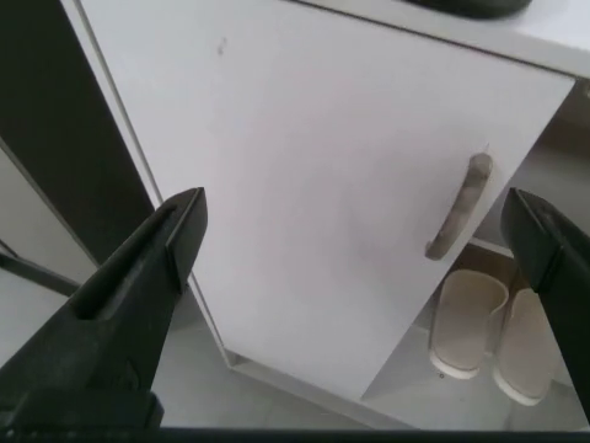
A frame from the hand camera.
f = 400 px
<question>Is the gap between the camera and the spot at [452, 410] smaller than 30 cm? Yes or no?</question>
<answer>No</answer>
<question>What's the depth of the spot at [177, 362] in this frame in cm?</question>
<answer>The estimated depth of the spot at [177, 362] from the camera is 87.2 cm.</answer>
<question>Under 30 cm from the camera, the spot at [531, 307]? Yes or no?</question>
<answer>No</answer>
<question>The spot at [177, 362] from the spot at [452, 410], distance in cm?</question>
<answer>The spot at [452, 410] lies at a distance from the spot at [177, 362] of about 55.7 cm.</answer>
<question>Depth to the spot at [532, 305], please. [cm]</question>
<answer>Seen from the camera, the spot at [532, 305] lies at a depth of 54.1 cm.</answer>
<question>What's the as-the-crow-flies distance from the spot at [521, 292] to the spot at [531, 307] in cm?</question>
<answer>The actual distance between the spot at [521, 292] and the spot at [531, 307] is close to 2.4 cm.</answer>
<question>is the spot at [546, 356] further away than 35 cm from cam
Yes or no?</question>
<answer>Yes</answer>
